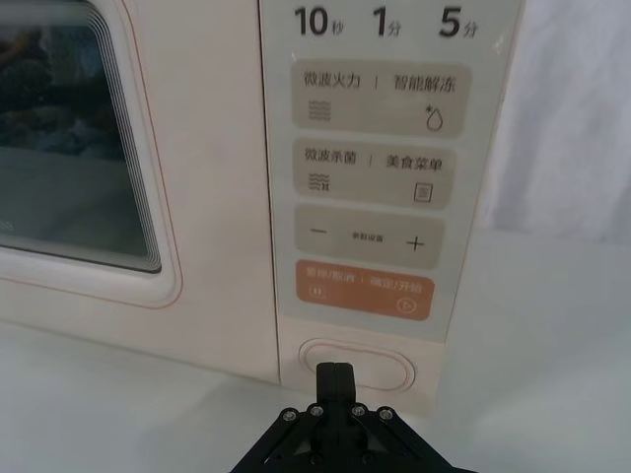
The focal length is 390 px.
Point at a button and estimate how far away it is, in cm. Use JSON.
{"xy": [382, 370], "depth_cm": 18.5}
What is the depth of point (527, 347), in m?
0.256
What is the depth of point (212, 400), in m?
0.219
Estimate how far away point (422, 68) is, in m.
0.118
